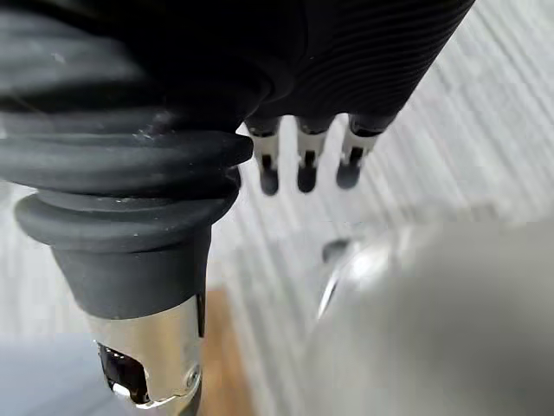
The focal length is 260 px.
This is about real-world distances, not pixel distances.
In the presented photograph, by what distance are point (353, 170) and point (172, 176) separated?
143mm

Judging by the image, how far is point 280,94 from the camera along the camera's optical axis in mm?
76

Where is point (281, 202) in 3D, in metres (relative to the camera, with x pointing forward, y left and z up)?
(0.612, -0.020, 0.039)

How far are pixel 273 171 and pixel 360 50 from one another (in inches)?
4.34

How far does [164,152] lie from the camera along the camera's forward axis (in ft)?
0.167

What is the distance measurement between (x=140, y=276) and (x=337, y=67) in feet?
0.242

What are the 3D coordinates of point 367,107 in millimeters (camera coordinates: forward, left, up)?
(95, -34, 40)

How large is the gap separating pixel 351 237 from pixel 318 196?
0.113 meters

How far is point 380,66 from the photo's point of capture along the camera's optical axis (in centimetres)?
7.3

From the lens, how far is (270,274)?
614mm

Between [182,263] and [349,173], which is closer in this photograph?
[182,263]

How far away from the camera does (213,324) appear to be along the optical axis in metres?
0.629

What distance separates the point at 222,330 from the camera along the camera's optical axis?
2.131 feet

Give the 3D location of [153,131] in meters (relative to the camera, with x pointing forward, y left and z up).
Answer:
(0.050, 0.023, 0.017)

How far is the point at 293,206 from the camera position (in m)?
0.600

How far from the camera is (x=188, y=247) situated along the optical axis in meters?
0.066

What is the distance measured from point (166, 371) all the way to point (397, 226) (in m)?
0.528

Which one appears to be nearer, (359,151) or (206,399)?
(359,151)

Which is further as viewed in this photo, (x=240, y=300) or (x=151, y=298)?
(x=240, y=300)

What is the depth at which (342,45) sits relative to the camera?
6.4 centimetres

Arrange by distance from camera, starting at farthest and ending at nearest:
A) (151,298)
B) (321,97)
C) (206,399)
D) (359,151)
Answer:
(206,399) > (359,151) > (321,97) > (151,298)

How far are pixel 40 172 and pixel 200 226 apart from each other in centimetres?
3.1

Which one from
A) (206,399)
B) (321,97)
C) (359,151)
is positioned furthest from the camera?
(206,399)
